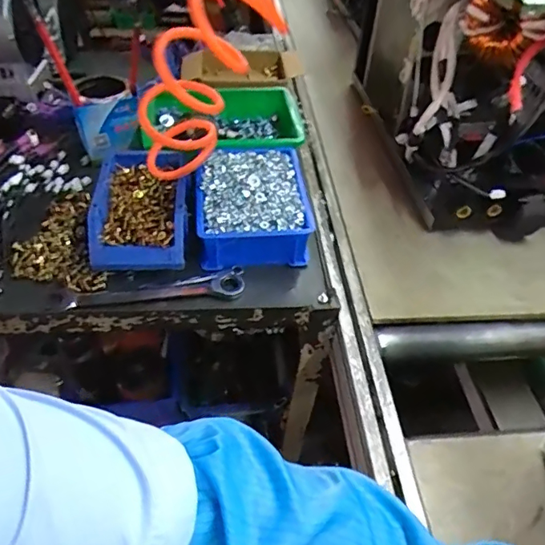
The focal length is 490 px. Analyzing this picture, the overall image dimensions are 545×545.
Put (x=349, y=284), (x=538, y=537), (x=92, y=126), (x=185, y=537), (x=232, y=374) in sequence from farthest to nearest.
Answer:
1. (x=232, y=374)
2. (x=92, y=126)
3. (x=349, y=284)
4. (x=538, y=537)
5. (x=185, y=537)

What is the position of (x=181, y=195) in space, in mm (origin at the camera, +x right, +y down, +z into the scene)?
(-115, -97, 621)

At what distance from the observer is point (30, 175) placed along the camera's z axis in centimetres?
74.2

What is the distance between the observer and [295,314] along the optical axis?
0.61 m

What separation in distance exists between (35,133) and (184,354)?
494 mm

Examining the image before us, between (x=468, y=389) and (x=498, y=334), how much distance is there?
10.25 inches

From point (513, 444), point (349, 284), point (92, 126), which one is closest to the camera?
point (513, 444)

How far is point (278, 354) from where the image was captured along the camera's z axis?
3.152 feet

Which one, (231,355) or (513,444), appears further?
(231,355)

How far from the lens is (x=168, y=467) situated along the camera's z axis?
253mm

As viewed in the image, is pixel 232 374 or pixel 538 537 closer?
pixel 538 537

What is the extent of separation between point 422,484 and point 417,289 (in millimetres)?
278

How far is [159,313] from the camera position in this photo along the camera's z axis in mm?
580

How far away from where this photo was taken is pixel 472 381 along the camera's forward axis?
86.4 cm

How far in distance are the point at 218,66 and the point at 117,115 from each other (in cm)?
40.1

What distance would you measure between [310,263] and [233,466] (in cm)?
41.5

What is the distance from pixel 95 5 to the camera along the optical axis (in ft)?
6.43

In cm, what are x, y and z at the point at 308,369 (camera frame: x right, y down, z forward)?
(5.0, 13.8, 69.4)

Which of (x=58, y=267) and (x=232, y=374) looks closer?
(x=58, y=267)

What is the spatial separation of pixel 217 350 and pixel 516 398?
21.74 inches

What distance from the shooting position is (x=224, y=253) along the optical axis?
629 millimetres

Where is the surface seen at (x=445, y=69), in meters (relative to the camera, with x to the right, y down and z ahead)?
(0.233, -0.275, 0.663)

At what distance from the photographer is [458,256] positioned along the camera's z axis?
2.340ft
